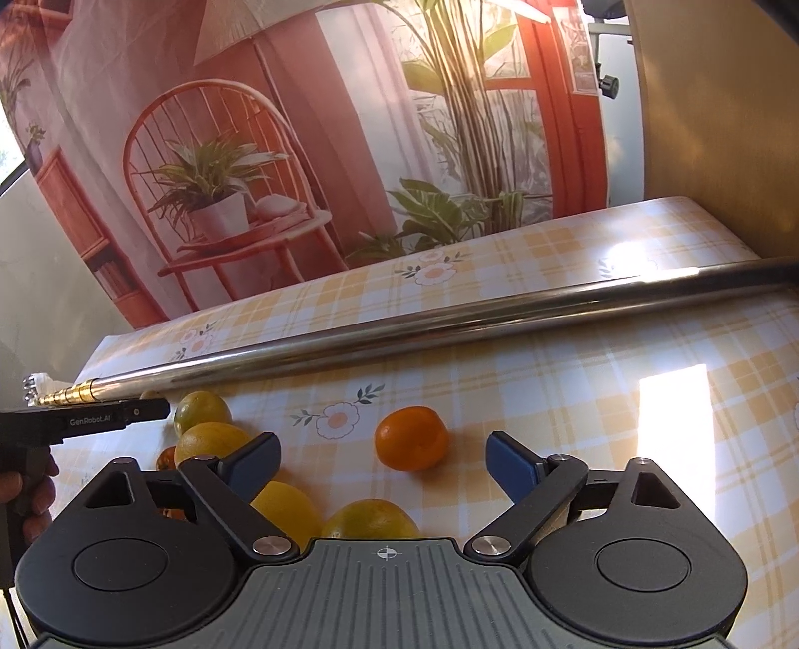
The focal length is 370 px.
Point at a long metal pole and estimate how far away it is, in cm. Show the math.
Position in the image: (373, 341)
Endpoints: (413, 313), (420, 351)
Size in pixels = sqrt((420 - 413)^2 + (351 - 313)^2) = 39 px
Real size ≈ 2.7 cm
Depth = focal length * real size / size in pixels = 370 * 2.7 / 39 = 25.6 cm
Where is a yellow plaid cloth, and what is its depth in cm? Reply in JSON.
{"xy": [697, 391], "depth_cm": 16.4}
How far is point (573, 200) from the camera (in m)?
0.53
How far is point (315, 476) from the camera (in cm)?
22.1
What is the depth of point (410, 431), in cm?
19.0
